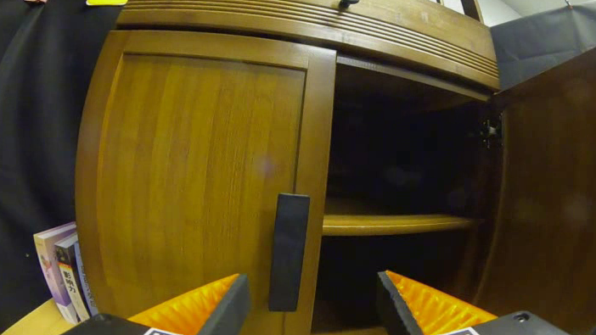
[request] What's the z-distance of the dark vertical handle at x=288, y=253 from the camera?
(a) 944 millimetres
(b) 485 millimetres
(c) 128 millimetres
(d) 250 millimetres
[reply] d
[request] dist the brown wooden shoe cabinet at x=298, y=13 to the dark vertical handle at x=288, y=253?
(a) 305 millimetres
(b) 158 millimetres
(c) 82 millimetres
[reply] a
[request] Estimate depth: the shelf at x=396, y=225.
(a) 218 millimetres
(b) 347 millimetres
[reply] b
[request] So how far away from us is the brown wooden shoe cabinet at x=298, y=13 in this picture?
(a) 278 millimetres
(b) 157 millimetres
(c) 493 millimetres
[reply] a
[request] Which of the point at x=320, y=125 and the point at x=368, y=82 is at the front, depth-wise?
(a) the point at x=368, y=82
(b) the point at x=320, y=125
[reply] b
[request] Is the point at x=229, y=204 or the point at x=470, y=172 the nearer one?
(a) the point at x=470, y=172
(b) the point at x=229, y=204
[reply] b
